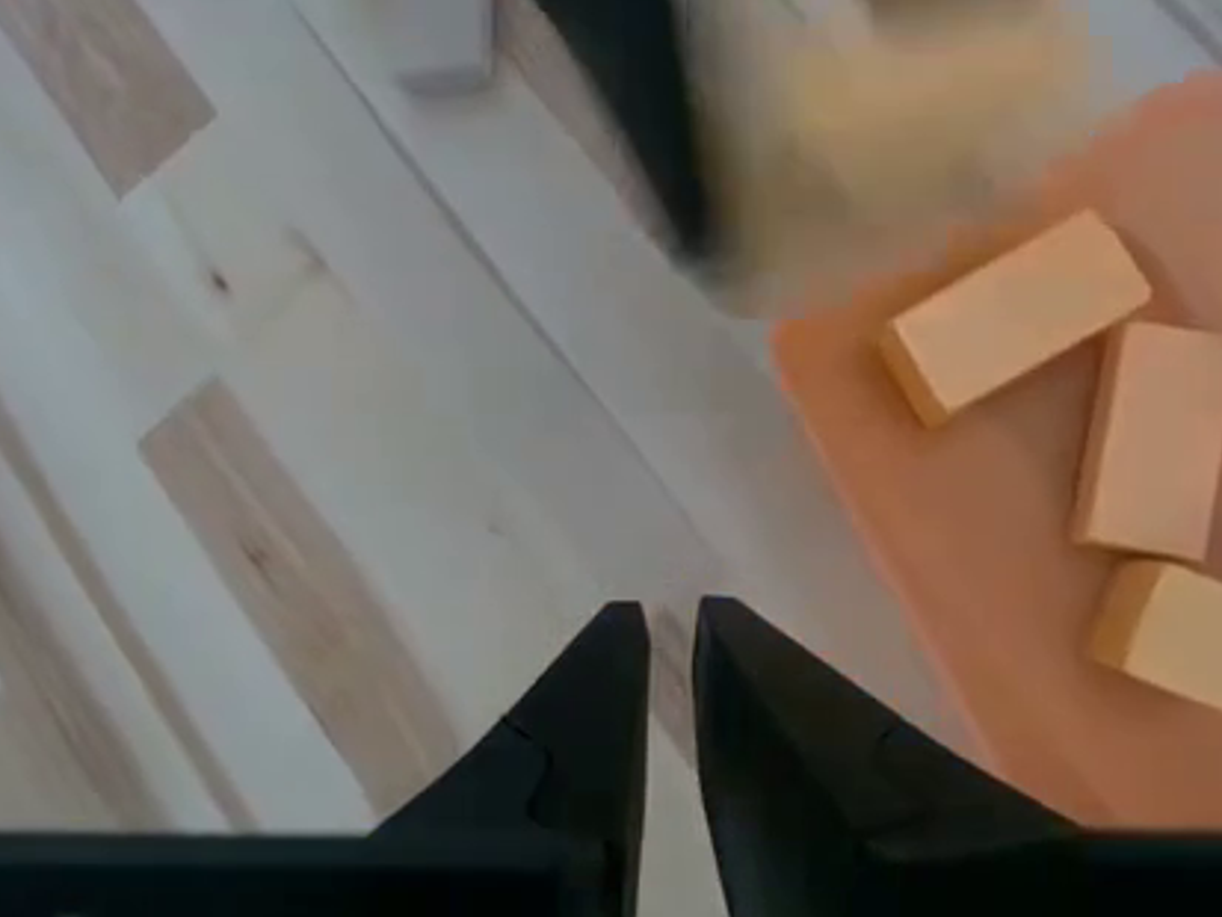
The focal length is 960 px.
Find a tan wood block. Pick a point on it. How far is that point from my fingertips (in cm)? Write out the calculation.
Where the fingertips would meet: pixel (672, 646), depth ≈ 10.9 cm
Tan wood block: pixel (1170, 368), depth ≈ 25.8 cm
Ahead = object depth - fingertip depth = 25.8 - 10.9 = 14.9 cm
Right of the fingertips ≈ 15.0 cm
Down from the fingertips ≈ -5.0 cm
Total distance = sqrt(ahead^2 + right^2 + down^2) = sqrt(14.9^2 + 15.0^2 + (-5.0)^2) = 21.7 cm
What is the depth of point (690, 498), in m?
0.292
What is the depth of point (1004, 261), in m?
0.253
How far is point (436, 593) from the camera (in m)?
0.304
